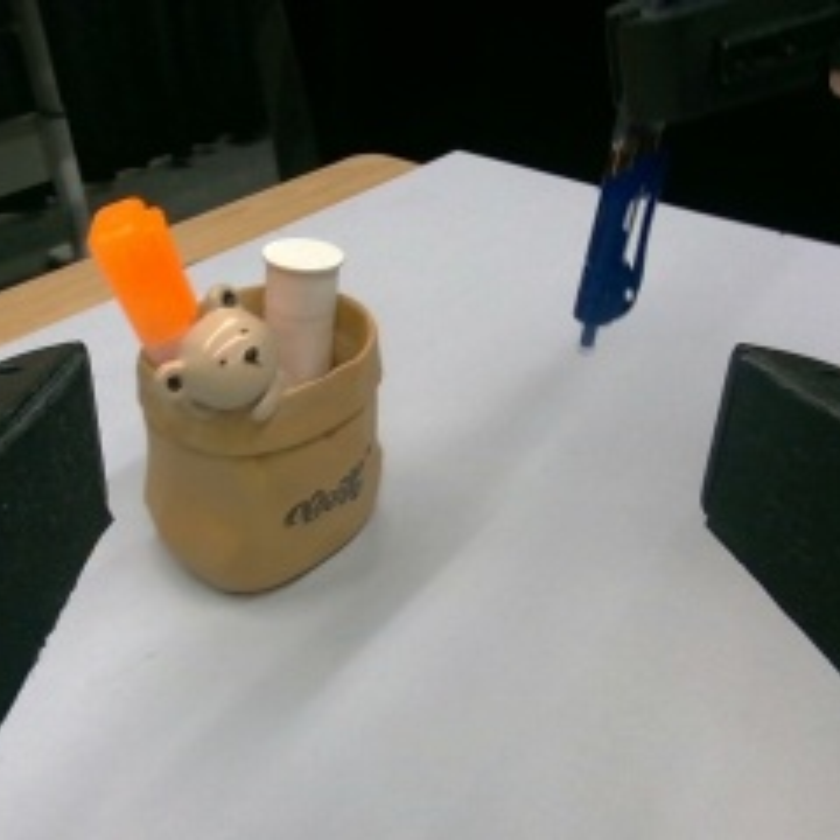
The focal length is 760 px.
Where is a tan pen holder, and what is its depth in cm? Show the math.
Pixel: (260, 484)
Endpoints: (146, 489), (377, 420)
Size in pixels = sqrt((377 - 146)**2 + (489 - 420)**2) = 241 px
Physical size ~ 8.0 cm
Depth = focal length * physical size / size in pixels = 760 * 8.0 / 241 = 25.2 cm
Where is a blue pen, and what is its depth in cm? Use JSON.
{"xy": [635, 169], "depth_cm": 19.2}
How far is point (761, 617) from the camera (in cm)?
24.5
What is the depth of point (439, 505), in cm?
29.2
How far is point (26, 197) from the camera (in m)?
2.20
